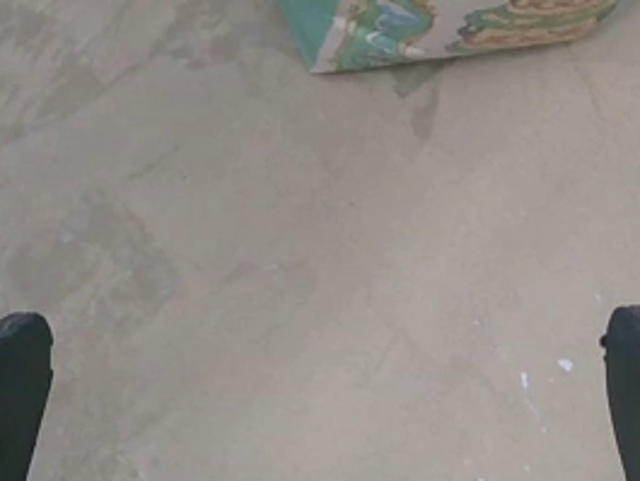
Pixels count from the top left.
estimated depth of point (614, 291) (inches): 19
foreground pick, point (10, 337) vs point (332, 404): point (10, 337)
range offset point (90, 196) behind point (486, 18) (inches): 3
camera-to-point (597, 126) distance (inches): 20
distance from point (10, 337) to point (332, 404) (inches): 13
